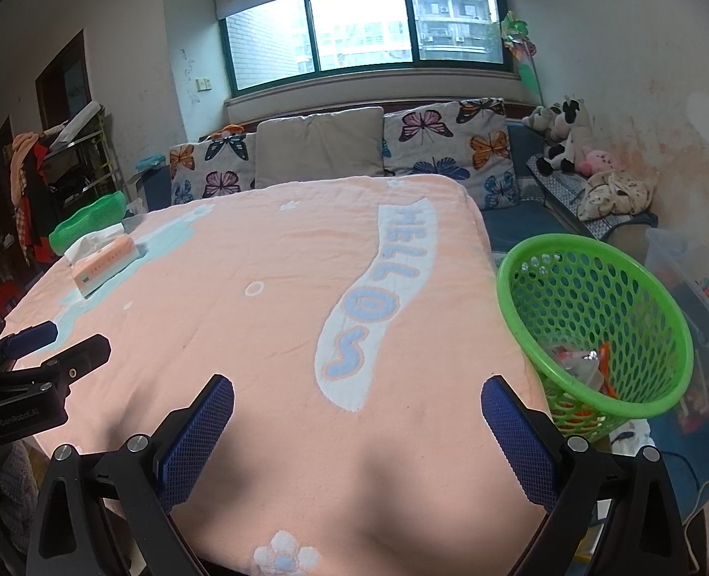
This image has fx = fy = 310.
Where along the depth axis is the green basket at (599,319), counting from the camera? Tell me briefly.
It's about 35.4 cm away.

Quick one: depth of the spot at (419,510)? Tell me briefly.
14.9 cm.

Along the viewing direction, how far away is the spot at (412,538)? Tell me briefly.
It's roughly 13.4 cm from the lens.

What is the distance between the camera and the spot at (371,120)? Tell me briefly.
113.4 cm or so.

